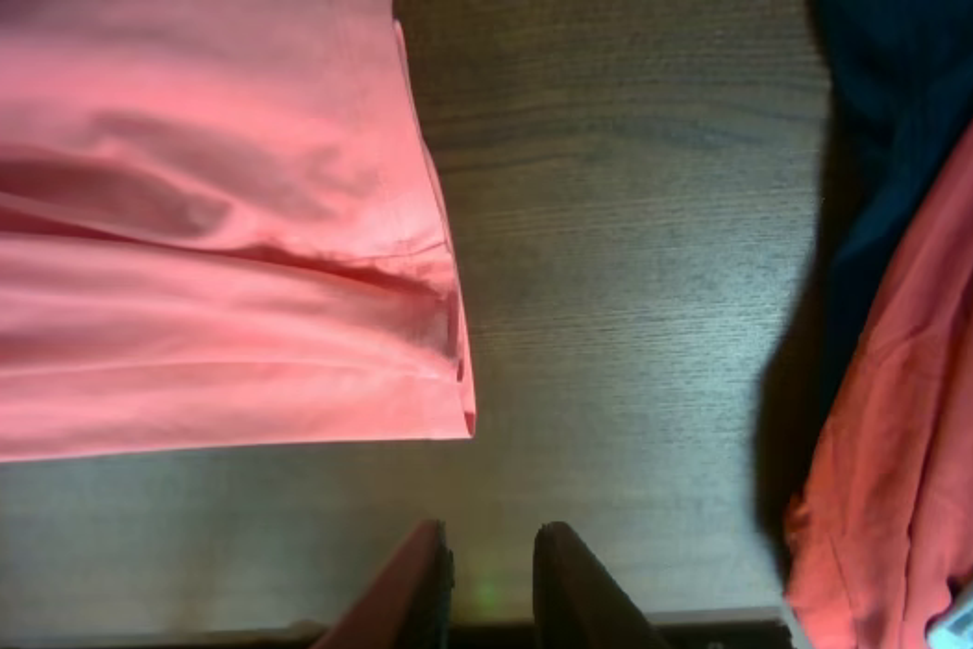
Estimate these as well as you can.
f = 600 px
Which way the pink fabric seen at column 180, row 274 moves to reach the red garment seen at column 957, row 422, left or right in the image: right.
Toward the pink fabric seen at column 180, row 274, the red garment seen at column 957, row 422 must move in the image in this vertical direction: up.
